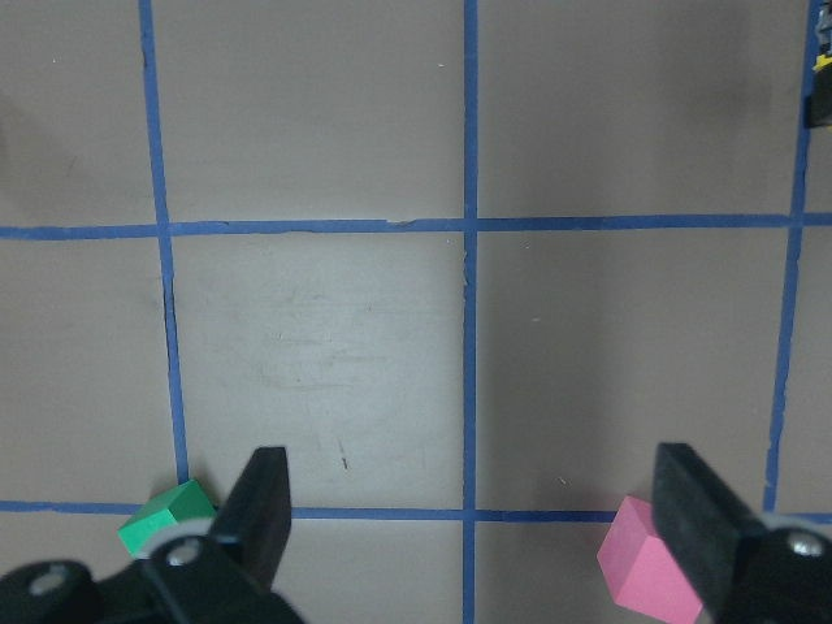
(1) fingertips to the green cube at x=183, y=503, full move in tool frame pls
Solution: The gripper should go 21.3 centimetres left, 18.2 centimetres down and 29.3 centimetres forward.
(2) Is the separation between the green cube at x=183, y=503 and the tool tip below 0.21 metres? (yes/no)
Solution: No
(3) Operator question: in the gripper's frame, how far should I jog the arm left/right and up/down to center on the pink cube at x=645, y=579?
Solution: To line the gripper up with the pink cube at x=645, y=579 in its own frame, it should move 14.0 centimetres right and 20.7 centimetres down.
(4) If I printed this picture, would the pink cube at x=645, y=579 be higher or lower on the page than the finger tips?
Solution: The pink cube at x=645, y=579 is lower in the picture.
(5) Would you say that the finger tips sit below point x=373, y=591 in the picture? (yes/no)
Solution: No.
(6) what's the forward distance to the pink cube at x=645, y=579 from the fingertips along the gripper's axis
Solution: 24.1 centimetres from the fingertips.
